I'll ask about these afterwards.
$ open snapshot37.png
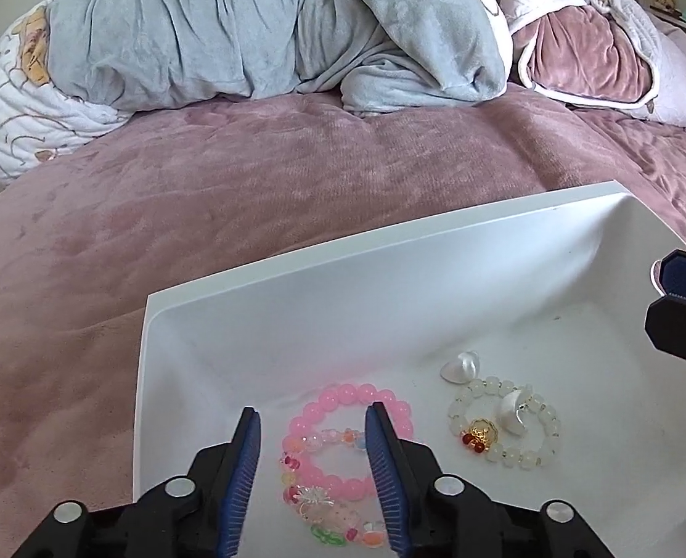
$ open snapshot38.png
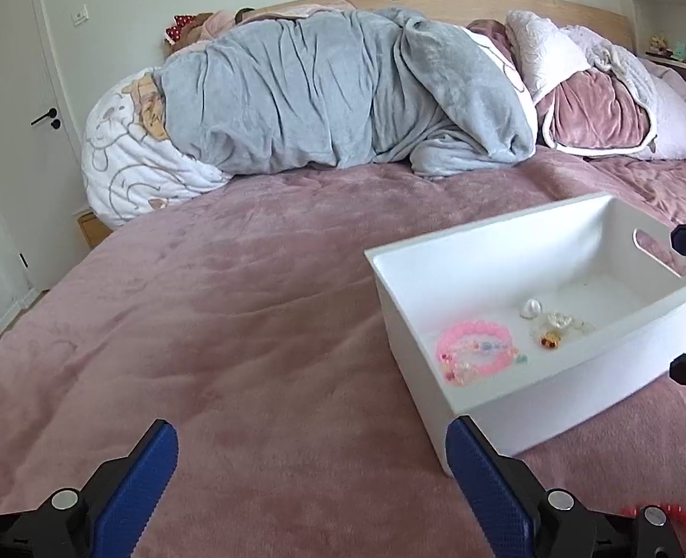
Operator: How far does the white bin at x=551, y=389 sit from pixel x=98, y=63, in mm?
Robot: Around 1869 mm
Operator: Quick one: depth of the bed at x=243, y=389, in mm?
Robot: Around 325 mm
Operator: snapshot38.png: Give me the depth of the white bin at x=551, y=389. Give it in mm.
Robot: Around 186 mm
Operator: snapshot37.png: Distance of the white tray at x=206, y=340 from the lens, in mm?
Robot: Around 174 mm
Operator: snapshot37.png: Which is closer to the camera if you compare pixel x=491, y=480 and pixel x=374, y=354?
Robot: Pixel x=491, y=480
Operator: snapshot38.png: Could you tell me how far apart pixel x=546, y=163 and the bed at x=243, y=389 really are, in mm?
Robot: Around 666 mm
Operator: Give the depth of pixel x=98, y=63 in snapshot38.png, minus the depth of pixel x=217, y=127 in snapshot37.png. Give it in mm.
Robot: 640 mm
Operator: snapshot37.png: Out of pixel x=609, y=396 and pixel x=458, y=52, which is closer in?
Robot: Pixel x=609, y=396
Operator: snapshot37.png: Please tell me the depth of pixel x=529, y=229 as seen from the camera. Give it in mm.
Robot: Around 183 mm
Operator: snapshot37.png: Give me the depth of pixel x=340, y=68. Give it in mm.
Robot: Around 582 mm
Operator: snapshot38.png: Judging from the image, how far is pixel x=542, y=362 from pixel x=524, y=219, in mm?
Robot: Around 185 mm
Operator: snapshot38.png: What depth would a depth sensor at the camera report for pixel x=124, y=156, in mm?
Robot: Around 728 mm
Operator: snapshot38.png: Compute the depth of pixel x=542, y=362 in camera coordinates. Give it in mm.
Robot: Around 175 mm
